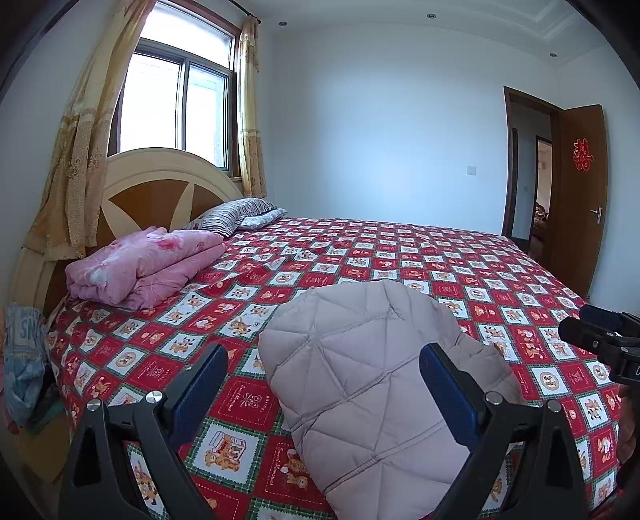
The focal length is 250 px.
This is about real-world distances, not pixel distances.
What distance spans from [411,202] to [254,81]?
185.2 cm

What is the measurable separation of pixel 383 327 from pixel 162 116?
1.736 metres

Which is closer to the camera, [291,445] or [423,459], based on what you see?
[423,459]

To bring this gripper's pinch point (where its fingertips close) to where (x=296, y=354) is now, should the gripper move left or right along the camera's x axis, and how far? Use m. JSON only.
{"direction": "left", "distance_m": 0.030}

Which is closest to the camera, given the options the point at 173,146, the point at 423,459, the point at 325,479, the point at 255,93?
the point at 423,459

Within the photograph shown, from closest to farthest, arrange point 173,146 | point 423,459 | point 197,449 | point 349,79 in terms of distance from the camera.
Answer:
point 423,459 → point 197,449 → point 173,146 → point 349,79

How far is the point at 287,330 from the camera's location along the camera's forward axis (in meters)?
0.313

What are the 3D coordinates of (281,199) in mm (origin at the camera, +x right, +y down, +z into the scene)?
(-437, -820, 2540)

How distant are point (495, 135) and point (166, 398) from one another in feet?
9.363

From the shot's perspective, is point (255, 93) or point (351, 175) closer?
point (255, 93)

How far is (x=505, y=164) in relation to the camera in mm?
1816

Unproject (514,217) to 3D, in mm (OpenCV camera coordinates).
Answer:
(3370, -1026, 3274)

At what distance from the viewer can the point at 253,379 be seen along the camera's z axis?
1.205 ft

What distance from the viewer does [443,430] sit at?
172 mm

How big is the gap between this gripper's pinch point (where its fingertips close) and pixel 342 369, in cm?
14.3

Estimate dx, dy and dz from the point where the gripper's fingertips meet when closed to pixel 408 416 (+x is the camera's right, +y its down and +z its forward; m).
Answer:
(0.081, 0.096, 0.063)

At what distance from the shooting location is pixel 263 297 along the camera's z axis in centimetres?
65.0

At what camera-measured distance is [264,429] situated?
0.918 ft

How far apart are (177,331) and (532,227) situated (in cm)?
504.4

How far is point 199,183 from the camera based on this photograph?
53.56 inches

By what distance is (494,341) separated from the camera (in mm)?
425

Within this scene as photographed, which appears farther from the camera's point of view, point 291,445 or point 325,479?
point 291,445

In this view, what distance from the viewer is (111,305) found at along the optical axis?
0.500 metres

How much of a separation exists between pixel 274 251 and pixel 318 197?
1614 millimetres

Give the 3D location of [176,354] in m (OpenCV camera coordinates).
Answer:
(-0.283, 0.152, 0.403)

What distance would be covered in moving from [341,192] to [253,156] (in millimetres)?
958

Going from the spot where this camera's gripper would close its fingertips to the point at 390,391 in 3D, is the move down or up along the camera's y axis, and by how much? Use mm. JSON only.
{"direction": "down", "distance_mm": 80}
